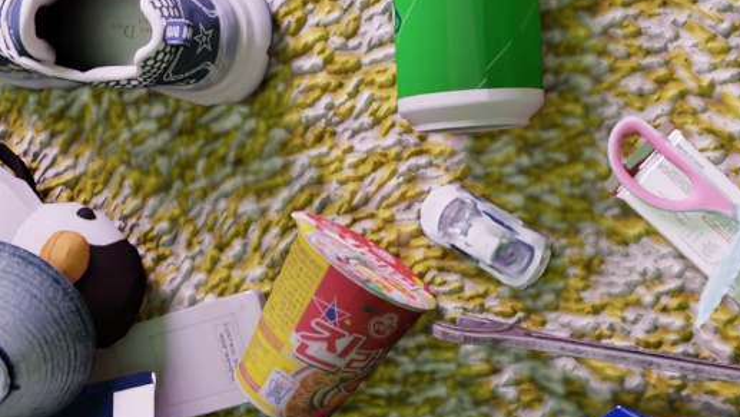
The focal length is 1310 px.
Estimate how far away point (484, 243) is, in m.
0.812
